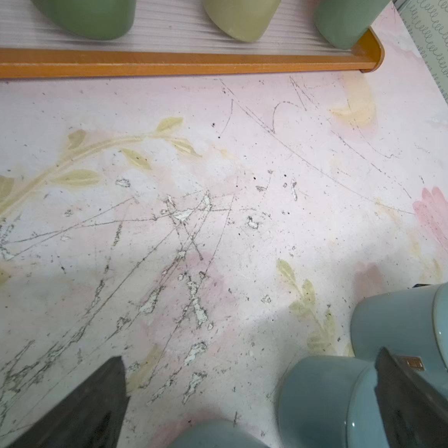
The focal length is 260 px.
Right now, the blue canister near (436,326) is 16 cm from the gripper tips.
